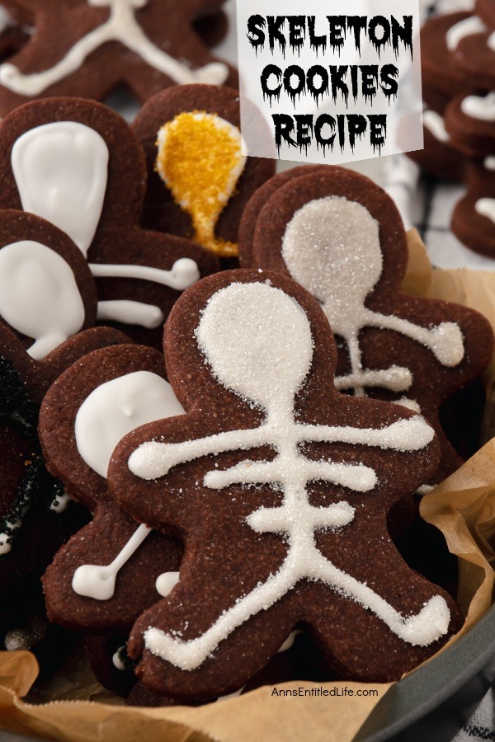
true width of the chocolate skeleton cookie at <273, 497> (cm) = 6.8
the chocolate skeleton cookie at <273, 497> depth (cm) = 28.1
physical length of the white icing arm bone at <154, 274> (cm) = 2.9
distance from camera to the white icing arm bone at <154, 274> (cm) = 33.7
